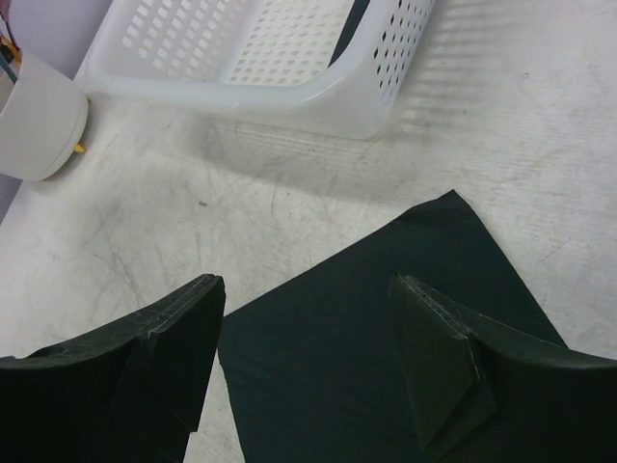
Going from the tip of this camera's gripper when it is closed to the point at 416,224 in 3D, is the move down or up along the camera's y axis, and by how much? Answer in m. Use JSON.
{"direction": "up", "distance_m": 0.022}

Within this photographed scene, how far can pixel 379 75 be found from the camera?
0.22 metres

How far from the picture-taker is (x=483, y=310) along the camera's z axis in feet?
0.66

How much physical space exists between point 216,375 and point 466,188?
0.701 ft

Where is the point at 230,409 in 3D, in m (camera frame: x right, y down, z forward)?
(-0.052, 0.123, 0.260)

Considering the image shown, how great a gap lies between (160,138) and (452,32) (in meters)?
0.30

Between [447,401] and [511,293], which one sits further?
[511,293]

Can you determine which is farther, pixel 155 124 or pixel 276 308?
pixel 155 124

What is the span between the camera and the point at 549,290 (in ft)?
0.62

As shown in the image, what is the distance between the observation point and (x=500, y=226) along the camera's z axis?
0.694 ft

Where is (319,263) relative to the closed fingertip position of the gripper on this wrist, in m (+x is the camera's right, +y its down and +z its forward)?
(0.012, 0.004, 0.112)

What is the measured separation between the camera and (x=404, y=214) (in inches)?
9.42

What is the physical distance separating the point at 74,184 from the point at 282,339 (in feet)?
1.22

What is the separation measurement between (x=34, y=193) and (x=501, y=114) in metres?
0.58

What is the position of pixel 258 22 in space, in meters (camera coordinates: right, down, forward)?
(-0.048, -0.207, 0.375)

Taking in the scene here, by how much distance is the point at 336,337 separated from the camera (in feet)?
0.78

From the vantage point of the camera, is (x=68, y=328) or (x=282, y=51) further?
(x=68, y=328)

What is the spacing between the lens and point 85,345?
7.6cm

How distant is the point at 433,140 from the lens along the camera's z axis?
0.817 ft

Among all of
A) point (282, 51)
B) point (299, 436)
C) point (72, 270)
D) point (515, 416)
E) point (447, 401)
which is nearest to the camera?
point (515, 416)

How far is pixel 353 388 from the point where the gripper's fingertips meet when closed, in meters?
0.11

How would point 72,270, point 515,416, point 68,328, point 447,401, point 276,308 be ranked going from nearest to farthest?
point 515,416
point 447,401
point 276,308
point 68,328
point 72,270

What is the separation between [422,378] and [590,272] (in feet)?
0.43

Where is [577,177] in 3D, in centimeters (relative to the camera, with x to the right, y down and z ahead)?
(14.5, -2.8, 20.0)

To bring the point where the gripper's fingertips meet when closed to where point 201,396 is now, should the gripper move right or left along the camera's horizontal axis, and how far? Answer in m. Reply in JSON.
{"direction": "left", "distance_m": 0.031}

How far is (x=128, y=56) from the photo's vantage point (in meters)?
0.32

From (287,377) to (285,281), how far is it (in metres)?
0.07
